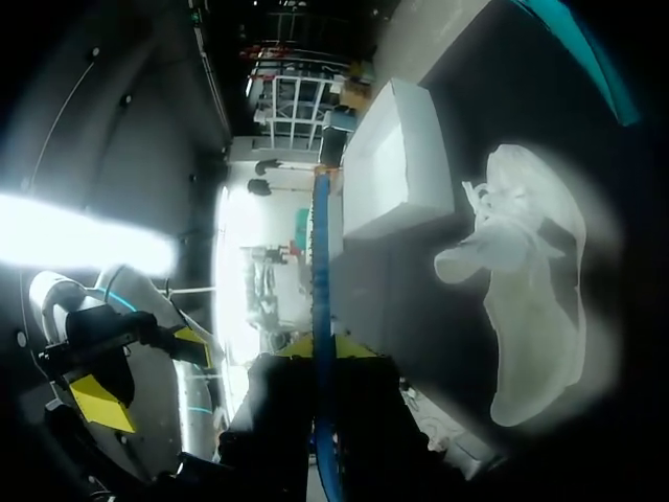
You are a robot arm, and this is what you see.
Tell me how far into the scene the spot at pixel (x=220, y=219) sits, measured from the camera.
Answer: Roughly 4.20 meters
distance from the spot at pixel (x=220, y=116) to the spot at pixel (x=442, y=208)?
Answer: Roughly 4.90 meters
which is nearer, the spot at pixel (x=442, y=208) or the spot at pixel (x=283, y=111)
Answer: The spot at pixel (x=442, y=208)
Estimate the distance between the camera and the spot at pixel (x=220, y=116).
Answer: Roughly 3.57 meters
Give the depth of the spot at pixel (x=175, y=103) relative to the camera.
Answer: Roughly 2.17 meters
